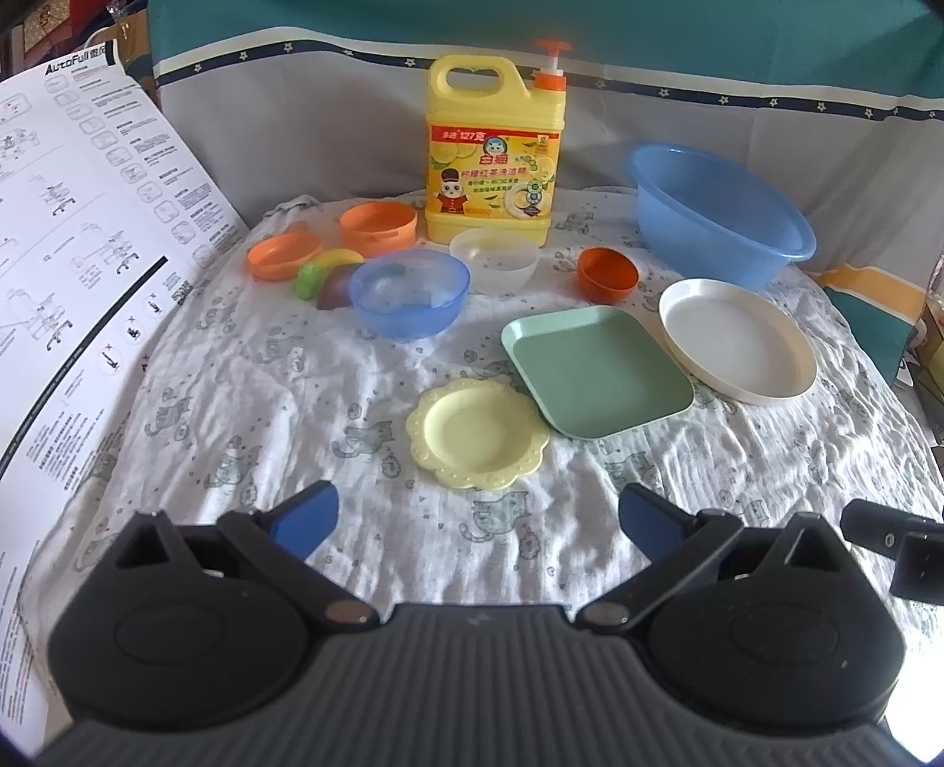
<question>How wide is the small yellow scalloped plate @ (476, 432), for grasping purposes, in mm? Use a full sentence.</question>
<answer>The small yellow scalloped plate @ (476, 432) has a width of 100 mm.</answer>
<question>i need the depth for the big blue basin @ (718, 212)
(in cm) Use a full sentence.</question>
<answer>The big blue basin @ (718, 212) appears at a camera distance of 57 cm.</answer>
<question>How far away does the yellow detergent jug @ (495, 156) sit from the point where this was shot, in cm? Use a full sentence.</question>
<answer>The yellow detergent jug @ (495, 156) appears at a camera distance of 43 cm.</answer>
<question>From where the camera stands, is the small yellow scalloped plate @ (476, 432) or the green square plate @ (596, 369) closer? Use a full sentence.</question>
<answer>For the small yellow scalloped plate @ (476, 432) versus the green square plate @ (596, 369), closer to the camera is the small yellow scalloped plate.</answer>
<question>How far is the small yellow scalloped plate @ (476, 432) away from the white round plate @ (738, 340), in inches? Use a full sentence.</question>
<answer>The Euclidean distance from the small yellow scalloped plate @ (476, 432) to the white round plate @ (738, 340) measures 12 in.</answer>
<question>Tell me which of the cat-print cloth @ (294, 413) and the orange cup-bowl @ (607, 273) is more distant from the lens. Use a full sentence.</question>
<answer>As for the cat-print cloth @ (294, 413) and the orange cup-bowl @ (607, 273), the farther away is the orange cup-bowl.</answer>
